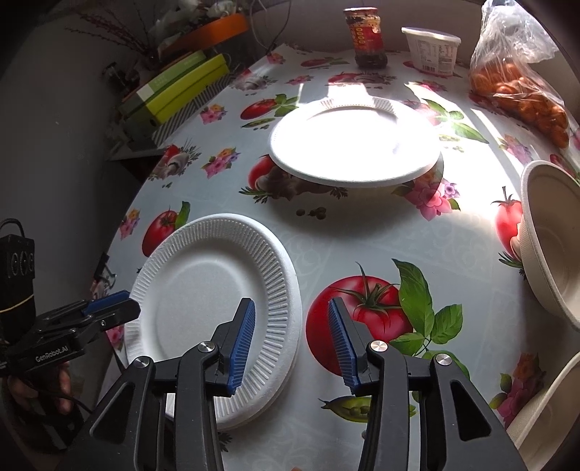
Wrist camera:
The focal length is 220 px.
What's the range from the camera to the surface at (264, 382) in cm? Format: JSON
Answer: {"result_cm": 11.2}
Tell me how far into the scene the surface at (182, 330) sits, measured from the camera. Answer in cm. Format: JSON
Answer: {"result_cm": 16.2}
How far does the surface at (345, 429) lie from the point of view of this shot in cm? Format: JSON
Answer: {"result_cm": 9.9}
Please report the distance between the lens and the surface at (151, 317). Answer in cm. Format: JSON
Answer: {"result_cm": 17.6}
